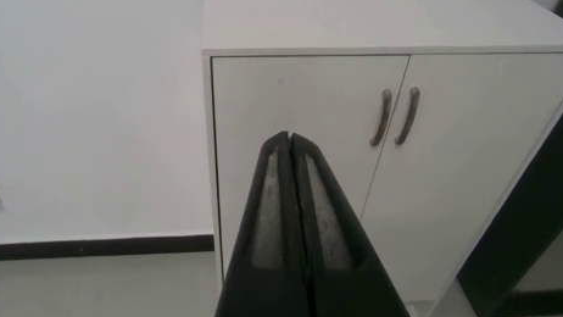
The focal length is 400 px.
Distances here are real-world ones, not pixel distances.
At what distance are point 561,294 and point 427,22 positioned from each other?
844mm

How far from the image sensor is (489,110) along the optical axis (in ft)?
1.806

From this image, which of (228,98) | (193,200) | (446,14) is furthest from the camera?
(193,200)

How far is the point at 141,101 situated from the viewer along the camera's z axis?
0.767 metres

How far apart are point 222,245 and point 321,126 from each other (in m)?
0.268

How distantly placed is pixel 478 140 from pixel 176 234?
0.752m

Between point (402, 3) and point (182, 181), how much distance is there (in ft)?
1.936

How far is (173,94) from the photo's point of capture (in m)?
0.766

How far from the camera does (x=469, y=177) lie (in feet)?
2.088

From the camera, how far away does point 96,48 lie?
2.258 feet

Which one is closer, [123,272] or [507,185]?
[507,185]

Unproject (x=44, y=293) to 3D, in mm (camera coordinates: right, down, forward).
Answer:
(-594, 338, 968)

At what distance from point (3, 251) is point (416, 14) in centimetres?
109.2

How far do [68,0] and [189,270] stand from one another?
69.6 cm

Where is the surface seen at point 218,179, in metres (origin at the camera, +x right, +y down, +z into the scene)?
(-0.087, 0.029, 0.550)

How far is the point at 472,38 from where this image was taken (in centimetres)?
49.5

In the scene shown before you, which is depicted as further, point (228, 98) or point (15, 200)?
point (15, 200)

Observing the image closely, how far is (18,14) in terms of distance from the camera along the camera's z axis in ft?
2.079

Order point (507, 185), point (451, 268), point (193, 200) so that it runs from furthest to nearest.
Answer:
point (193, 200), point (451, 268), point (507, 185)

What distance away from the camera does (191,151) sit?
86.5cm

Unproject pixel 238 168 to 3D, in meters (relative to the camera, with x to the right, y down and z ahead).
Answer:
(-0.060, 0.014, 0.545)

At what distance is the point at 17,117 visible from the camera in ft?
2.477

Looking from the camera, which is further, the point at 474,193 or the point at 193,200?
the point at 193,200
